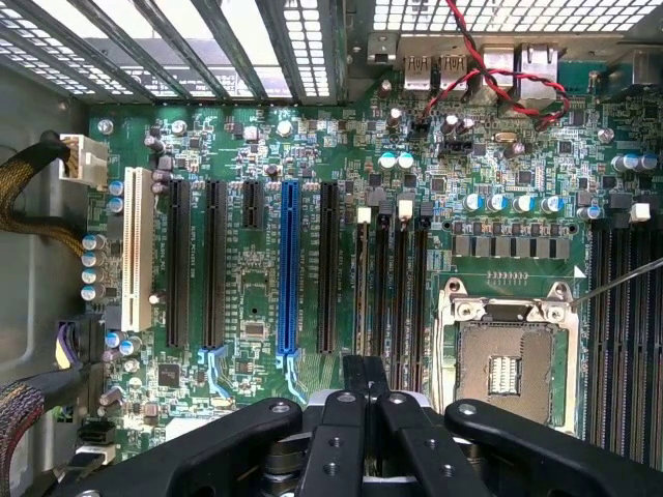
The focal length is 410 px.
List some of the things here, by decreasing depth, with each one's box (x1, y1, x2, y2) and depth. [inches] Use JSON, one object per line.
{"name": "green motherboard", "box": [90, 72, 663, 459], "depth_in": 8.5}
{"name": "black braided cable", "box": [0, 139, 83, 256], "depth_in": 6.3}

